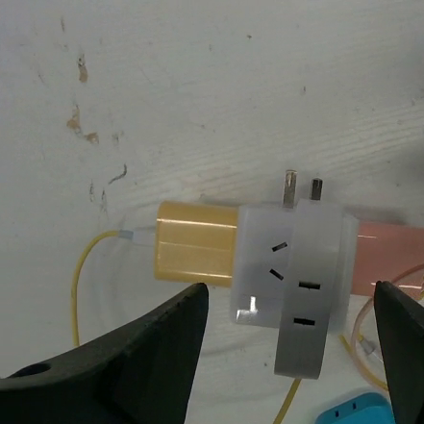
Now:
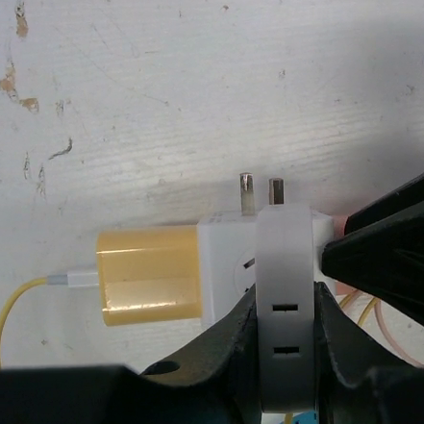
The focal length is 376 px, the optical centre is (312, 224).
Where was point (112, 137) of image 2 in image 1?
[159, 160]
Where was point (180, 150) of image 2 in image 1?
[217, 167]
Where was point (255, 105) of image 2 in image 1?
[280, 121]
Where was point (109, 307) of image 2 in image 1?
moved
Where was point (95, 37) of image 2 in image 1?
[141, 76]
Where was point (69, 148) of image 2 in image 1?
[124, 173]
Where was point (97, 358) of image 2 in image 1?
hidden
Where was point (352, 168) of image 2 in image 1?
[374, 171]
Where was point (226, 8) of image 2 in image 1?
[249, 37]
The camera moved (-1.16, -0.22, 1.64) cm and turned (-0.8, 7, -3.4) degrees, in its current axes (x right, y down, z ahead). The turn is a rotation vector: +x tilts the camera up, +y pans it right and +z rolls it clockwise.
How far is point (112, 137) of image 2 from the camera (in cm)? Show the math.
Match in image 1: (159, 160)
Lens distortion: small
Corrected for the turn = (159, 160) rotated by (0.8, -7, 3.4) degrees = (106, 140)
Shift in x = 106 - 112 = -6 px, too small to triangulate
Depth ≈ 20.3 cm
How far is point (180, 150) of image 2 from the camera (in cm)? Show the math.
Match in image 1: (217, 167)
Lens distortion: small
Corrected for the turn = (217, 167) rotated by (0.8, -7, 3.4) degrees = (170, 152)
Shift in x = 170 - 180 = -10 px
Pixels from centre = 170 - 312 = -142 px
Depth = (focal length · move right - pixels from centre · move ahead) / shift = (376 · (-1.16) - (-142) · 1.64) / (-10) = (-436.16 - (-232.88)) / (-10) = -203.28 / (-10) = 20.3 cm
